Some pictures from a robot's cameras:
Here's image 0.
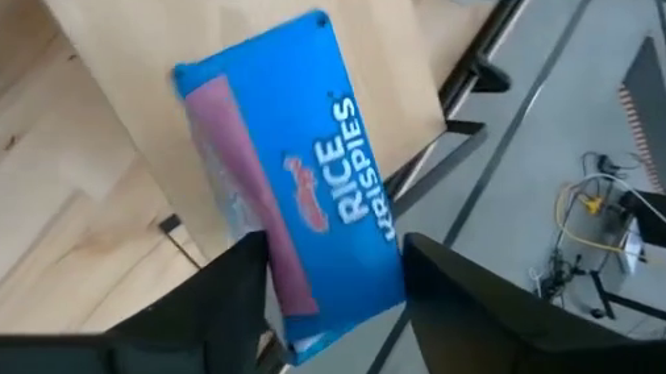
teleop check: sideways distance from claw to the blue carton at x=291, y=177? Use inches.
left 0.4 in
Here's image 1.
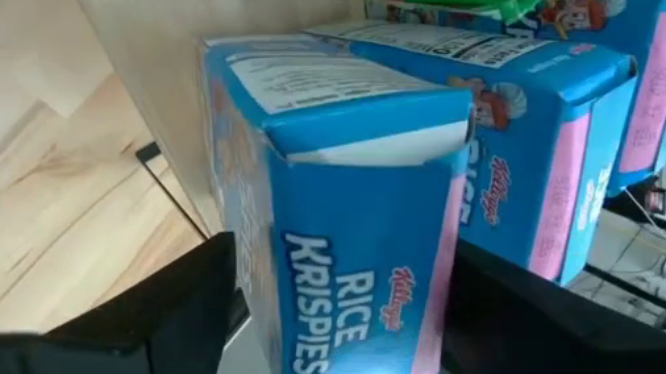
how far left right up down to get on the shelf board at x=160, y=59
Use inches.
left 2.5 in, up 1.6 in
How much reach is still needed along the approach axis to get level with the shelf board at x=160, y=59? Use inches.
3.1 in
